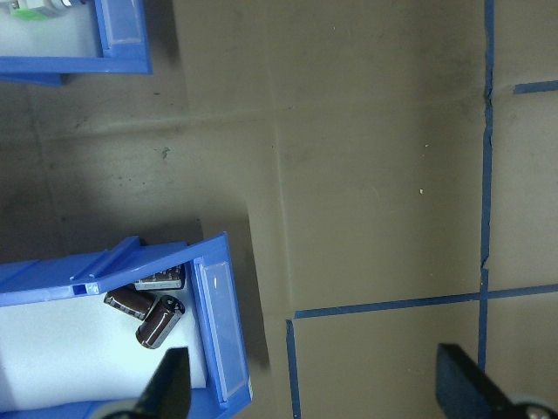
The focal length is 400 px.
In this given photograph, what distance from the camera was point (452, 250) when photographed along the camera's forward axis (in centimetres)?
47.5

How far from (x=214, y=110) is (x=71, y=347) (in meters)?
0.313

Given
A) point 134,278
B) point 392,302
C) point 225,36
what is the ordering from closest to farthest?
point 134,278, point 225,36, point 392,302

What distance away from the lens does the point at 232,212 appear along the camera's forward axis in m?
0.455

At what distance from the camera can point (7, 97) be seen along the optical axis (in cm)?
41.9

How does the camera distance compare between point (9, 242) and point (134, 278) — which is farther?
point (9, 242)

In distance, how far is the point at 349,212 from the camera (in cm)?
46.0

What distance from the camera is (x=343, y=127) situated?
439 millimetres

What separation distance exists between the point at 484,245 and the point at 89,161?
1.506 ft

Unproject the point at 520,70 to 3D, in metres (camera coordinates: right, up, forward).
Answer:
(0.256, 0.149, 0.432)

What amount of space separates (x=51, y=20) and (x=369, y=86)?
1.045 ft

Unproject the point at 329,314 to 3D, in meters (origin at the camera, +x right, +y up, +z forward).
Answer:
(0.056, -0.128, 0.488)

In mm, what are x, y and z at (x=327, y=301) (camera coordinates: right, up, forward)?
(54, -111, 484)

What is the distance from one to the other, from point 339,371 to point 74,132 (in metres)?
0.416

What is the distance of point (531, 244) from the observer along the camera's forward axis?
477mm

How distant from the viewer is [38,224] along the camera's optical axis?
17.71 inches

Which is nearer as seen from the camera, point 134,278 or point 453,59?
point 134,278

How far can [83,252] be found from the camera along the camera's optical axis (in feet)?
1.503

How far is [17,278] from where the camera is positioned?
0.378m

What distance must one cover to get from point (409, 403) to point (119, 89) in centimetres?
51.2

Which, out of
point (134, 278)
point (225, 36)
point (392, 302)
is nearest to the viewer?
point (134, 278)

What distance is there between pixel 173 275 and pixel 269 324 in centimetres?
14.1
